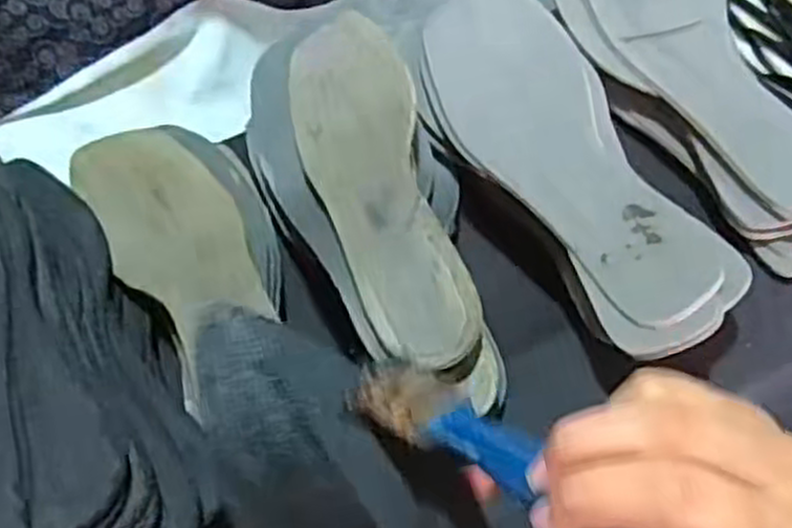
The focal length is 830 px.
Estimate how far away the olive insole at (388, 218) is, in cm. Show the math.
Edges: (347, 12), (460, 382)
Physical size ~ 21.4 cm
Apparent size = sqrt((460 - 347)**2 + (382 - 12)**2) = 387 px
Distance from the camera = focal length * physical size / apparent size = 830 * 21.4 / 387 = 45.9 cm
